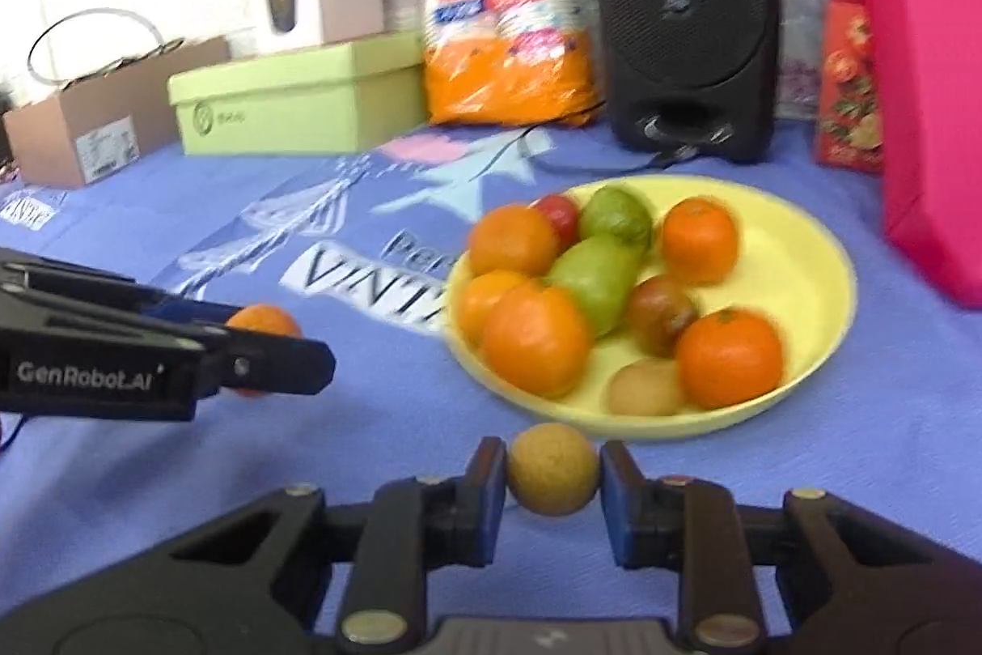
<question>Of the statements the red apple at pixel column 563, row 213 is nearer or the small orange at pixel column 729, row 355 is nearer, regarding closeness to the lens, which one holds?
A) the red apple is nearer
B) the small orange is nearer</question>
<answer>B</answer>
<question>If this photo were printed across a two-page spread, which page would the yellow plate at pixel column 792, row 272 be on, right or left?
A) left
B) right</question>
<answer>B</answer>
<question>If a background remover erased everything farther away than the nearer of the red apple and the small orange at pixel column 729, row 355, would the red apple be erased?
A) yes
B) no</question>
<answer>A</answer>
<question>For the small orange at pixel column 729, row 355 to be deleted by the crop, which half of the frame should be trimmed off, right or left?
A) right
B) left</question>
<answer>A</answer>
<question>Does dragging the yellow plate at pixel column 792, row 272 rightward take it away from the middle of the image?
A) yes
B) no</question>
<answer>A</answer>
